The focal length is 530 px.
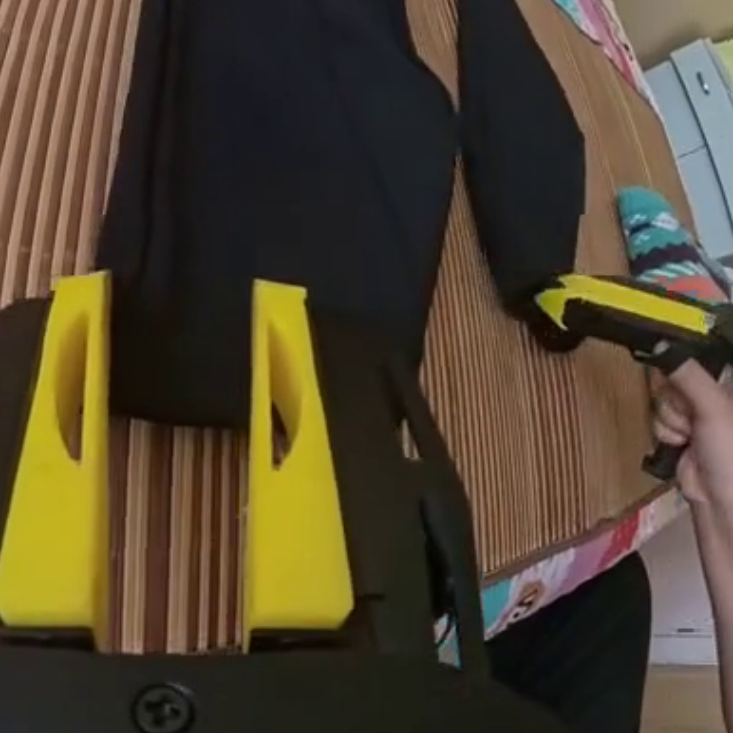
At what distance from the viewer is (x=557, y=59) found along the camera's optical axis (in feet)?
2.501

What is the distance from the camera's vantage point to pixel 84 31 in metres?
0.207

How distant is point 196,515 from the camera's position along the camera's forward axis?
0.221 metres

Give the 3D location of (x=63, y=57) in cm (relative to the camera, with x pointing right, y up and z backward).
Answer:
(-13.7, 14.8, -19.9)

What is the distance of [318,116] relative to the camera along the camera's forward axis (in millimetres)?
295

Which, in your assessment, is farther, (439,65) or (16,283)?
(439,65)

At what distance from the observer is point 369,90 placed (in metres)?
0.332

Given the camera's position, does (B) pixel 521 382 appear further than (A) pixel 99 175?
Yes

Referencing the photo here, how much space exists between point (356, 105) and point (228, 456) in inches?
9.13

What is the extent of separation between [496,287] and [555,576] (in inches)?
10.65

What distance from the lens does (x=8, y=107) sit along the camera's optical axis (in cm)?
17.7

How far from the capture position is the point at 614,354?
65.2 centimetres

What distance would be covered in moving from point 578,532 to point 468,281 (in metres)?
0.281

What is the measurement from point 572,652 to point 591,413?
35.0 centimetres

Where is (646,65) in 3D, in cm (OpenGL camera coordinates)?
(142.1, 130.6, -218.9)

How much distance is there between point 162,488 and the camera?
0.693 feet

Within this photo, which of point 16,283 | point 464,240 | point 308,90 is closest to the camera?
point 16,283

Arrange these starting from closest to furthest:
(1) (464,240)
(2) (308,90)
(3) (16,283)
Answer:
(3) (16,283) < (2) (308,90) < (1) (464,240)

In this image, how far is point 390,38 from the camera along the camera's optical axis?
0.356 meters

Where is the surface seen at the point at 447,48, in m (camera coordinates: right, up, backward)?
(0.094, 0.294, -0.465)

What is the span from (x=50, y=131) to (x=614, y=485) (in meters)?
0.639

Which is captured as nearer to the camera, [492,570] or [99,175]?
[99,175]

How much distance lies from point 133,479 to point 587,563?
1.708 ft
